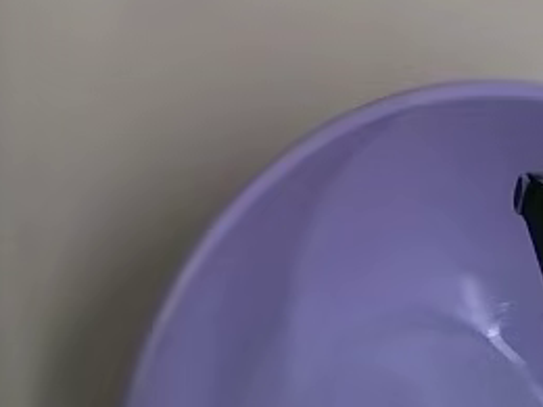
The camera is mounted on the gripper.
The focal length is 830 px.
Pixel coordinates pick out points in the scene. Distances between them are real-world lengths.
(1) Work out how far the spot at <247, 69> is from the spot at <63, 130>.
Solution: They're about 4.2 cm apart.
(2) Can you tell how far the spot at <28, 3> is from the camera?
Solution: 17.1 cm, roughly.
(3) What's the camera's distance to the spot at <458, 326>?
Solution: It's roughly 17.5 cm from the lens.
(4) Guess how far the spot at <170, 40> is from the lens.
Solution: Roughly 17.6 cm.
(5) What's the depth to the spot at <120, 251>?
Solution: The camera is 16.6 cm from the spot at <120, 251>.
